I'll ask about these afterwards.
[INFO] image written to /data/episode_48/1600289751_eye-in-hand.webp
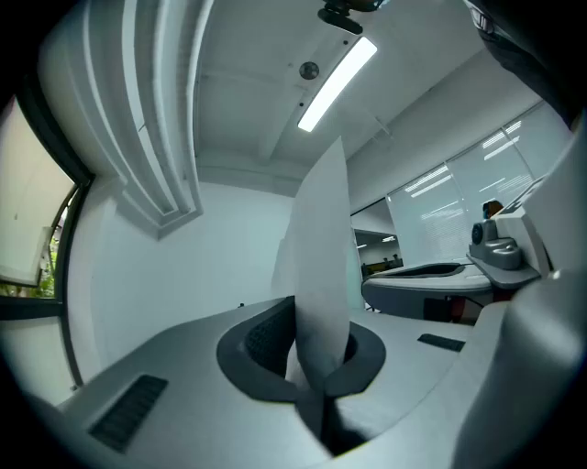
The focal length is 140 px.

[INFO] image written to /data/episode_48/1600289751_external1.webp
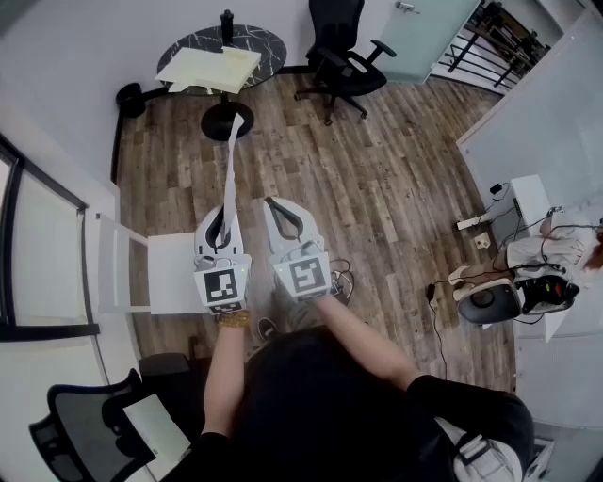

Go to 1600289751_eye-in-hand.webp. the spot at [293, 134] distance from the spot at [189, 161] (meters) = 2.13
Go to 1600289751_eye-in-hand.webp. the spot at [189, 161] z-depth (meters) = 0.93
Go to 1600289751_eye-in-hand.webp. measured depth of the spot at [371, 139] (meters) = 2.48
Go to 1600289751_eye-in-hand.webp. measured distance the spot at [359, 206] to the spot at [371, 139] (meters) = 1.55
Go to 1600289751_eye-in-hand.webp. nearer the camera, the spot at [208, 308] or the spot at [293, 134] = spot at [208, 308]
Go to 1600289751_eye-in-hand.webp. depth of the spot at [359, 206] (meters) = 2.88
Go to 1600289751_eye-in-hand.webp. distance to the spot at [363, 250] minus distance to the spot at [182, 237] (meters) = 2.52
